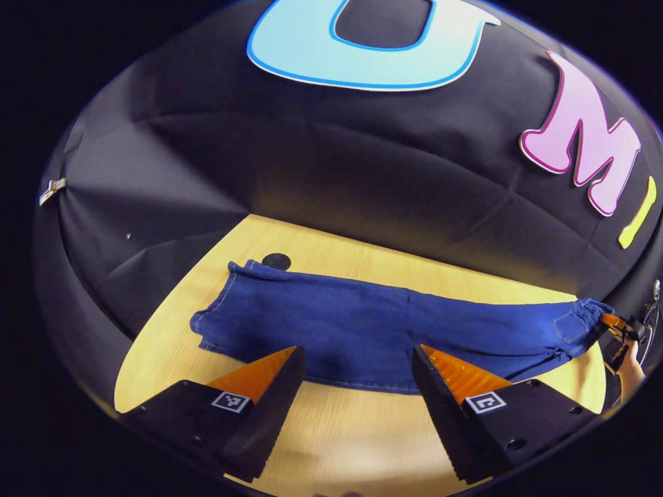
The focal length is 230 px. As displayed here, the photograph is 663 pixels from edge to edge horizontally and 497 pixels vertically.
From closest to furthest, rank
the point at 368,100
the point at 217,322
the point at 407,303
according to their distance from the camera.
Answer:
the point at 368,100
the point at 217,322
the point at 407,303

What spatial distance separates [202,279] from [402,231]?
39.5cm

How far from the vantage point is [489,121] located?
0.577ft

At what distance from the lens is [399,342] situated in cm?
29.5

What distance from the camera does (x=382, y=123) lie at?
0.747 ft

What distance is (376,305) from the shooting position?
346 millimetres

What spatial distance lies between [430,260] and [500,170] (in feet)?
0.985

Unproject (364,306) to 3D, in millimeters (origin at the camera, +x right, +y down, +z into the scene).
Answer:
(53, 107, 342)

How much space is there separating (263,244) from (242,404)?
0.415 metres

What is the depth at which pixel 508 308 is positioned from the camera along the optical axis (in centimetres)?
34.8

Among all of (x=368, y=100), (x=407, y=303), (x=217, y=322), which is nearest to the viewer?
(x=368, y=100)

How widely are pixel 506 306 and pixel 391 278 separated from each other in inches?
10.90

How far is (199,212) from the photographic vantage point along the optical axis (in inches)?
17.85

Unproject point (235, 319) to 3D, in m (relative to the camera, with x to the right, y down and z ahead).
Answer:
(-0.146, 0.116, 0.291)

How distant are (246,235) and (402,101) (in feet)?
1.379

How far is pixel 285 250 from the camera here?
0.451 m

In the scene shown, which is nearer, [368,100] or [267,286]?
[368,100]

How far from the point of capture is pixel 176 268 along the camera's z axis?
482mm

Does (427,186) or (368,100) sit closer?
(368,100)

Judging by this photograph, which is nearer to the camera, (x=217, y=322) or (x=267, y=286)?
(x=217, y=322)

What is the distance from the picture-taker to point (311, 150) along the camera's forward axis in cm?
29.8

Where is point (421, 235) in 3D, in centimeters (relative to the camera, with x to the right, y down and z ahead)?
(17.6, -3.1, 40.8)

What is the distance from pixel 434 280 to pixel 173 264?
64.1 cm
